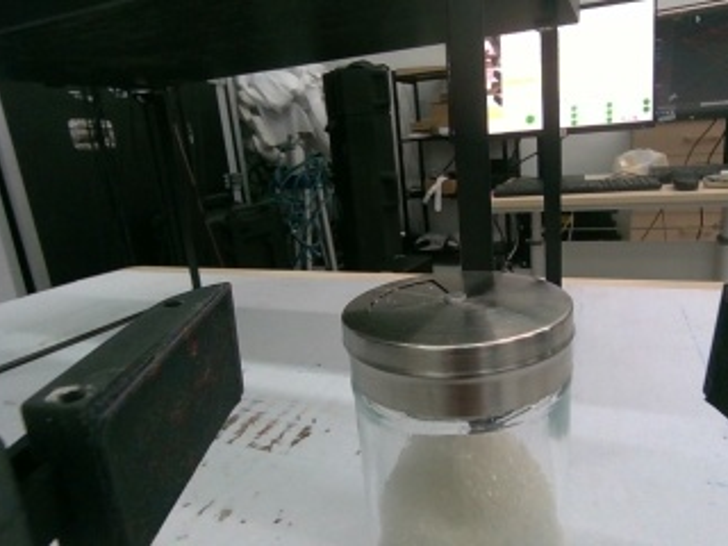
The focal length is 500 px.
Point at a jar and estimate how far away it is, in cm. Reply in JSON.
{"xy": [460, 335], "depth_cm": 8.8}
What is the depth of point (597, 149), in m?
2.812
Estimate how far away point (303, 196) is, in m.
2.354
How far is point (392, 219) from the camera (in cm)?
261.6
